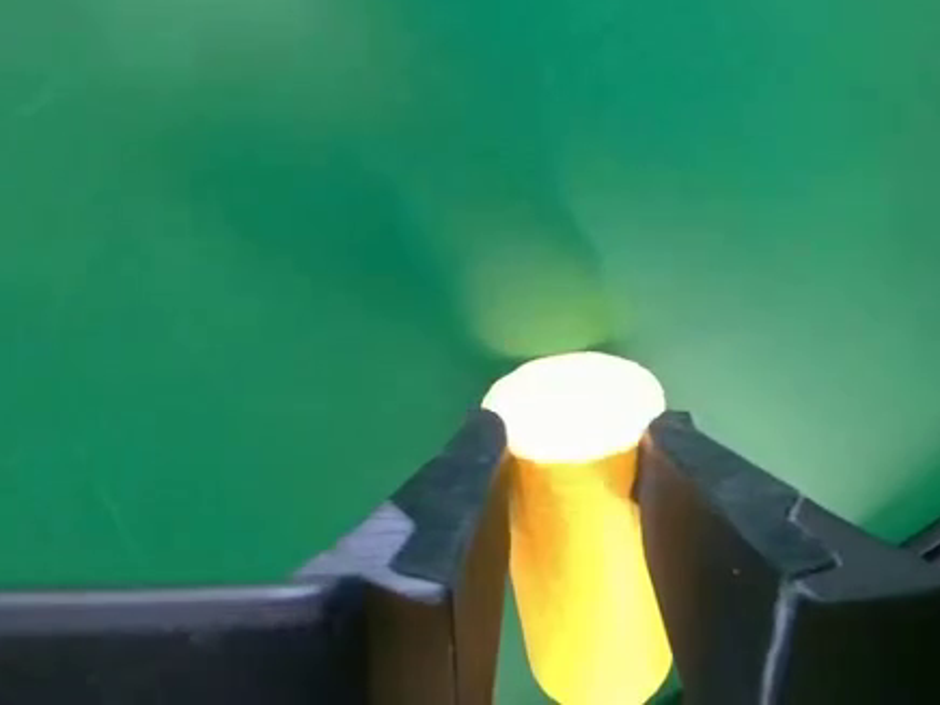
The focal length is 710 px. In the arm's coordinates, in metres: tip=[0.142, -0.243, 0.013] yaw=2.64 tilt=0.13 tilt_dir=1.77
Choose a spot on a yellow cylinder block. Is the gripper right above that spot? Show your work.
Yellow cylinder block: at (570, 512)
Spot straight below the gripper: (583, 438)
Offset right in the image ≈ -0.002 m
Offset up in the image ≈ -0.008 m
Image right, in the arm's axes = (cos(yaw), sin(yaw)) = (cos(2.64), sin(2.64)) = (-0.877, 0.481)
Image up, in the arm's axes = (-sin(yaw), cos(yaw)) = (-0.481, -0.877)
Move = offset right × image right + offset up × image up = -0.002 × (-0.877, 0.481) + (-0.008) × (-0.481, -0.877) = (0.006, 0.006) m
Goal = tip + move = (0.142, -0.243) + (0.006, 0.006) = (0.148, -0.237) m
Length of the move = √(0.006² + 0.006²) = 0.008 m
Lined up (within 0.02 m)? 0.008 < 0.02, so yes
